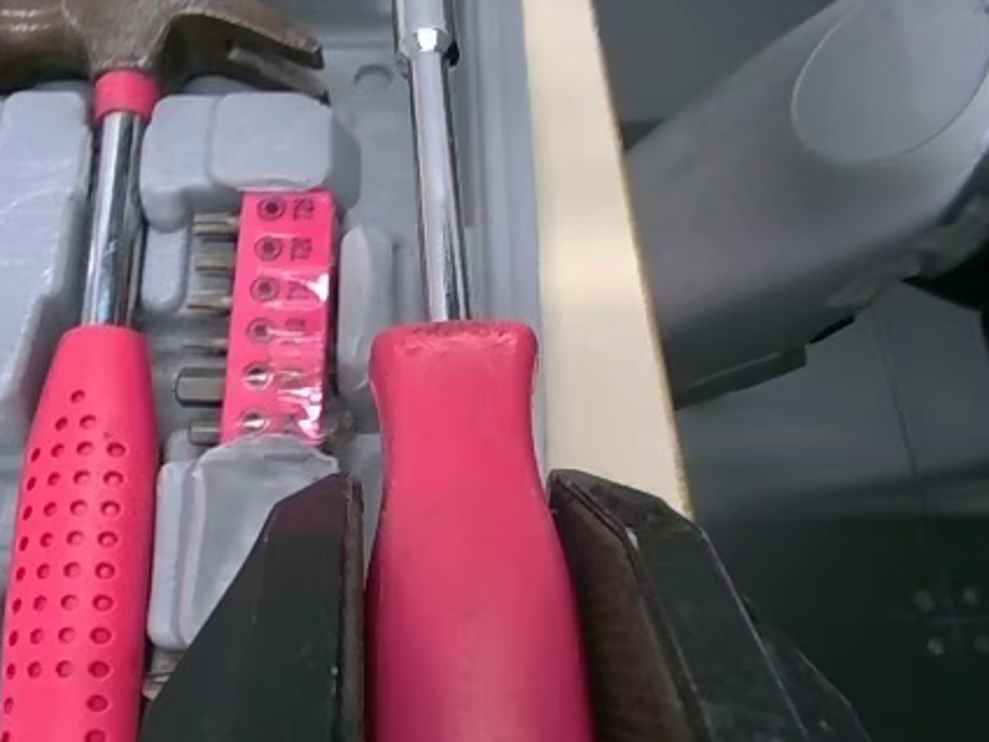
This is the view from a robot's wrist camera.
- width of the bit strip in cm?
- around 1.6 cm
- Ranking the pink-handled screwdriver and the hammer by distance from the camera, which comes out farther?
- the hammer
